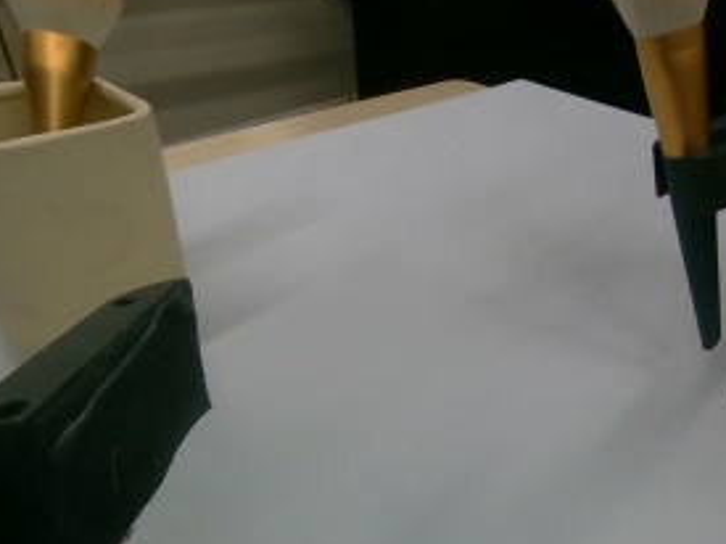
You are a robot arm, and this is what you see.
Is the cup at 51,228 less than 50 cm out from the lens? Yes
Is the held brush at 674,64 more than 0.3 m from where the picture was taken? No
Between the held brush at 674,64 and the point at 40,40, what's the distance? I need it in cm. 26.3 cm
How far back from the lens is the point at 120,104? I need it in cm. 26.8 cm
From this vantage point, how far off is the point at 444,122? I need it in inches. 21.8 in
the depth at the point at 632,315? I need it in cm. 30.4 cm
